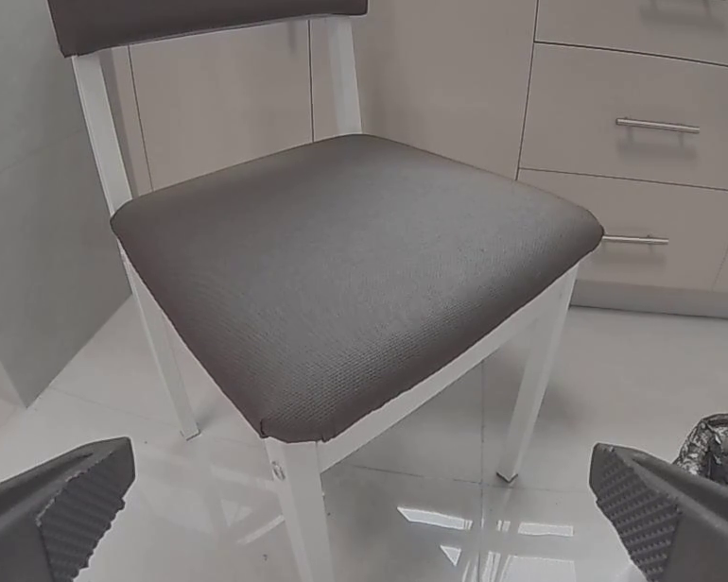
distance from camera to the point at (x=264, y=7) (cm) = 49.0
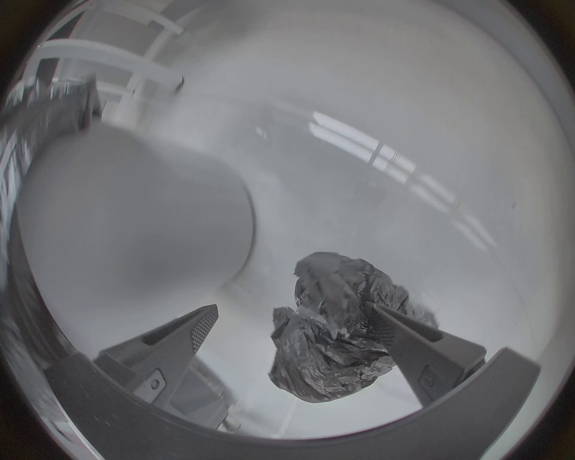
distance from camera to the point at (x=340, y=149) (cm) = 14.1
